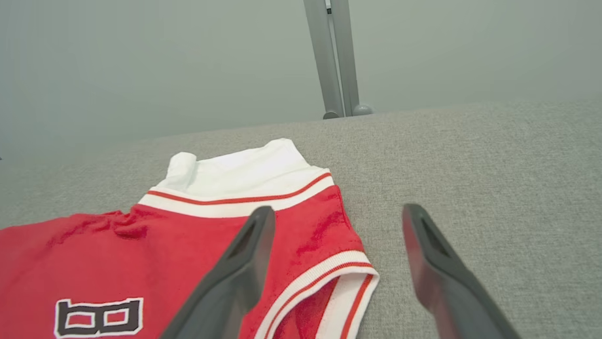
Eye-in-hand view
[request] If you stretched a string from point (505, 32) straight to the grey post at (332, 33), how long would it be? Answer in a sentence.
[reply] The straight-line distance between point (505, 32) and the grey post at (332, 33) is 0.303 metres.
[request] Please report the distance between the lens and point (300, 292). Tell me briefly.
[reply] In camera coordinates, point (300, 292) has a depth of 0.170 metres.
[request] which of point (424, 296) and the grey post at (332, 33) does the camera see from farther away
Answer in a sentence.
[reply] Of point (424, 296) and the grey post at (332, 33), the one farther from the camera is the grey post at (332, 33).
[request] Could you work out the distance between point (554, 255) and point (8, 172)? Tell me briefly.
[reply] Straight-line distance, point (554, 255) to point (8, 172): 0.619 metres.
